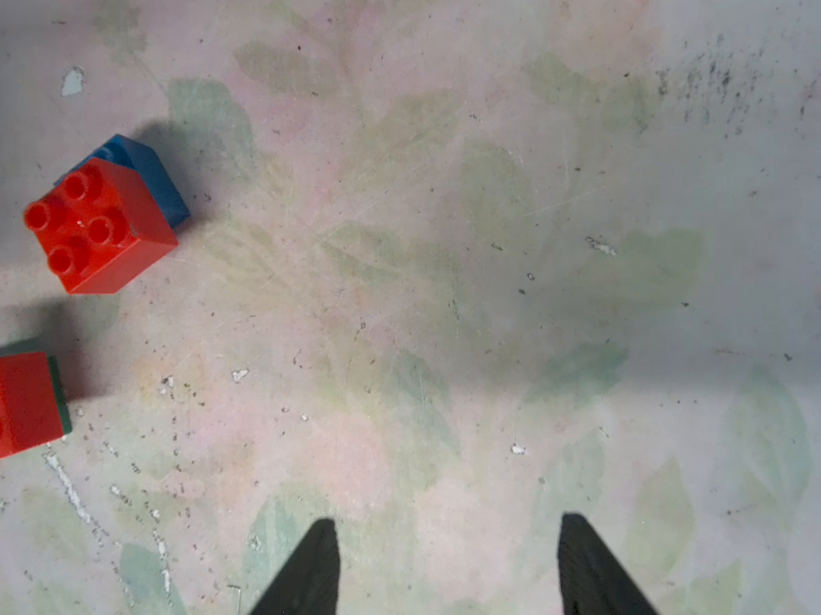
<question>does the blue lego brick at pixel <125, 152> fall within 42 centimeters of gripper tips
Yes or no?</question>
<answer>Yes</answer>
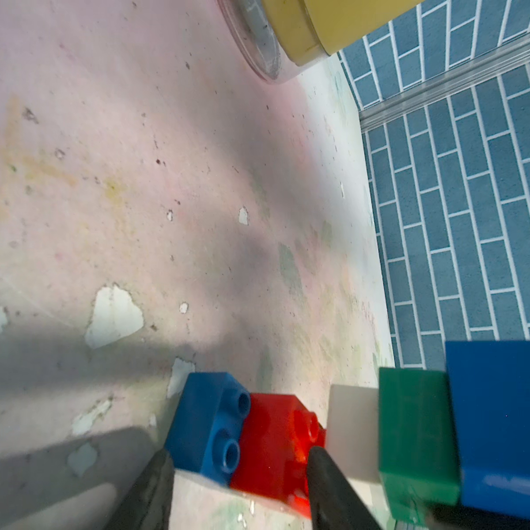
<question>does the green brick at pixel <429, 457> fall within 11 centimeters of gripper tips
Yes or no?</question>
<answer>Yes</answer>
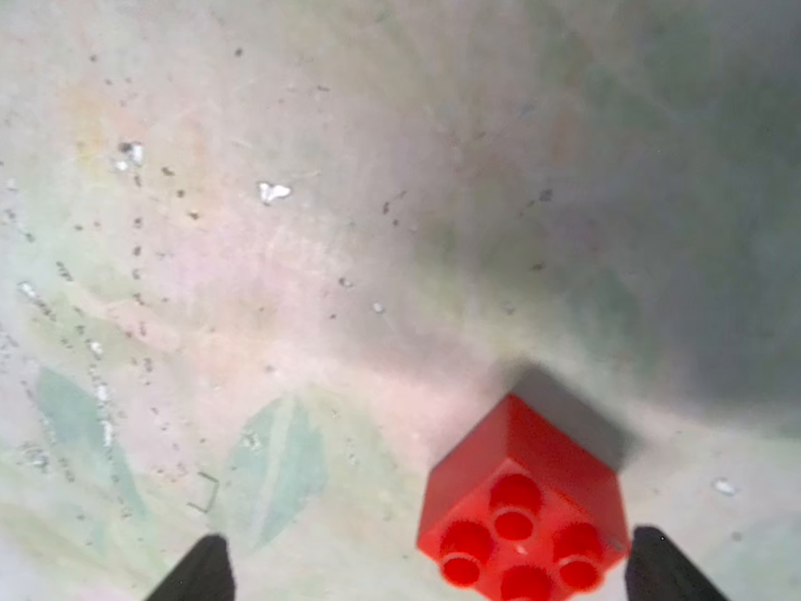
<question>does the red square lego brick at pixel <525, 516> fall within 4 centimeters of gripper tips
Yes or no?</question>
<answer>Yes</answer>
